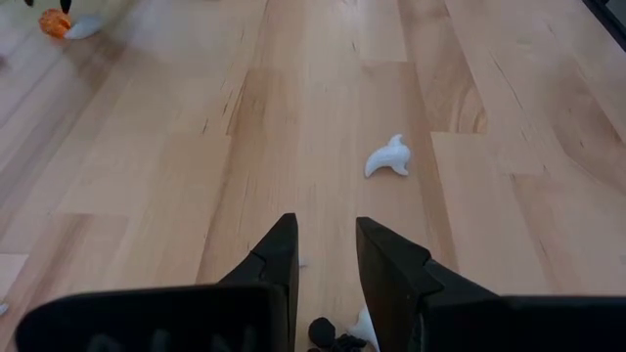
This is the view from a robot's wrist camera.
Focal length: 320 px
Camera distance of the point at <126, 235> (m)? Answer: 0.177
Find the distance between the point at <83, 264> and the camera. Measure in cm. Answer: 16.7
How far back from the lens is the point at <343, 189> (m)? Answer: 0.197
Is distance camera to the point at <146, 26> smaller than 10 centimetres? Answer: no
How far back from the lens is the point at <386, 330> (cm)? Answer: 8.1
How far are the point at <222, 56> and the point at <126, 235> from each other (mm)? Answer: 166
